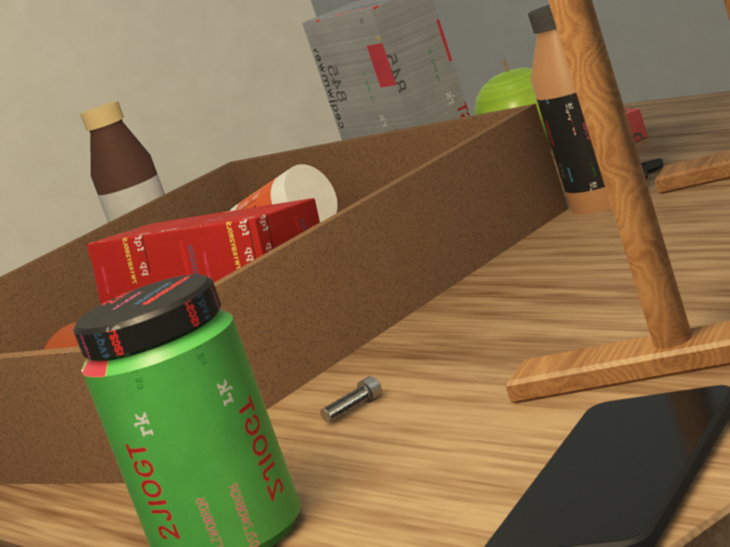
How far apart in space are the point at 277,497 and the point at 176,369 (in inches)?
2.95

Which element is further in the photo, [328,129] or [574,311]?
[328,129]

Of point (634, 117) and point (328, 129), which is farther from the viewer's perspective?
point (328, 129)

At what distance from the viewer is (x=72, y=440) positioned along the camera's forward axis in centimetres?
91.4

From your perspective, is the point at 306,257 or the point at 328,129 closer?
the point at 306,257

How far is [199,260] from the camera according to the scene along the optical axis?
39.87 inches

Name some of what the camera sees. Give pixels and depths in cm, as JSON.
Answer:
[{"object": "jar", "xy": [186, 417], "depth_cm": 71.8}, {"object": "bolt", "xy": [353, 398], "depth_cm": 88.6}]

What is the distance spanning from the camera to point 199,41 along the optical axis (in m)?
1.696

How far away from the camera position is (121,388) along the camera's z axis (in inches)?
28.23

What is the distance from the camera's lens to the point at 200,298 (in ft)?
2.373

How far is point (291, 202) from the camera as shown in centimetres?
103.7

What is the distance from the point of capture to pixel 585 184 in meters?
1.123

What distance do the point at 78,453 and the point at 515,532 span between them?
1.097ft

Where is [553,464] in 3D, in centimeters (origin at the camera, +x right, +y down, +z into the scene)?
(7.7, 7.8, 70.7)

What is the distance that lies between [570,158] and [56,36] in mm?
658

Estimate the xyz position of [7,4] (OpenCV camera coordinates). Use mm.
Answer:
(-326, -246, 1579)

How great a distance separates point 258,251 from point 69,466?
0.538 feet

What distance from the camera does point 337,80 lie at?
1.374 m
